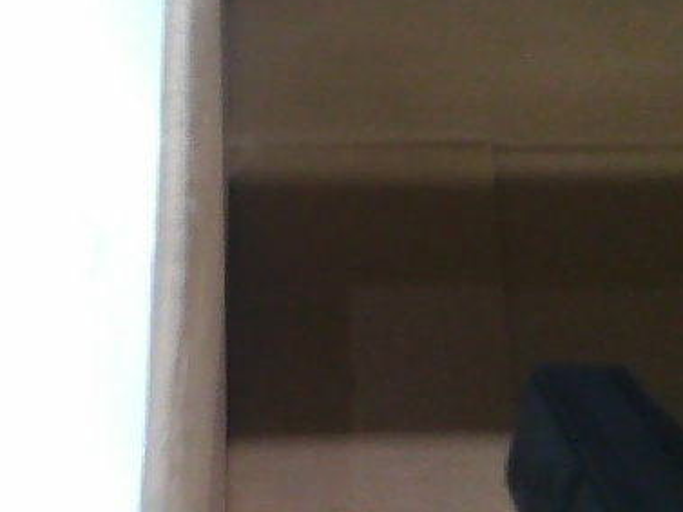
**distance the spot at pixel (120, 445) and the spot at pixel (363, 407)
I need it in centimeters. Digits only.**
11.6

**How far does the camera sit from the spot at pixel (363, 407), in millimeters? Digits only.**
396

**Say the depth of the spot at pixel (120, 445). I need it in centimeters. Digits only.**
32.4

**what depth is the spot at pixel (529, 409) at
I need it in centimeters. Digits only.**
11.6

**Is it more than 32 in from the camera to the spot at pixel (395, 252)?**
no

